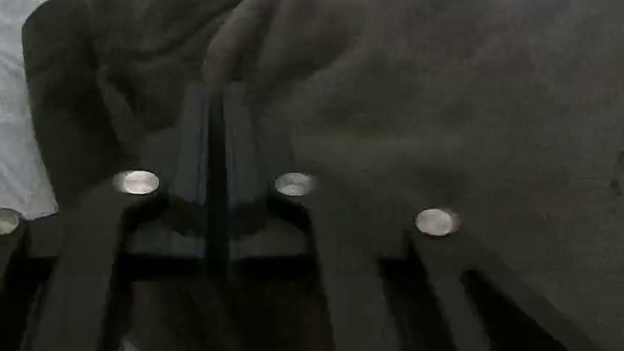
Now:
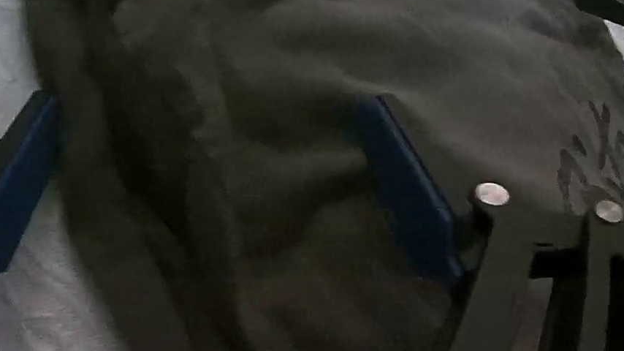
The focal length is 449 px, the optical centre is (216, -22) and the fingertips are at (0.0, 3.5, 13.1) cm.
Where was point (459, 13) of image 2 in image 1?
[504, 30]
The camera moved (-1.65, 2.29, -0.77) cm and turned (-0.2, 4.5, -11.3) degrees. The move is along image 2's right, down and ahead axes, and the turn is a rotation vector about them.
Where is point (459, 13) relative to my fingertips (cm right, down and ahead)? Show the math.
Match in image 1: (504, 30)
Lens distortion: too large to triangulate
Estimated depth ≈ 15.3 cm
Right of the camera ≈ 9.3 cm
Down from the camera ≈ 1.3 cm
From the fingertips = (right, down, depth) − fingertips = (9.3, 1.3, 15.3) − (0.0, 3.5, 13.1) = (9.3, -2.2, 2.2) cm
Would the fingertips close on that exact spot? no
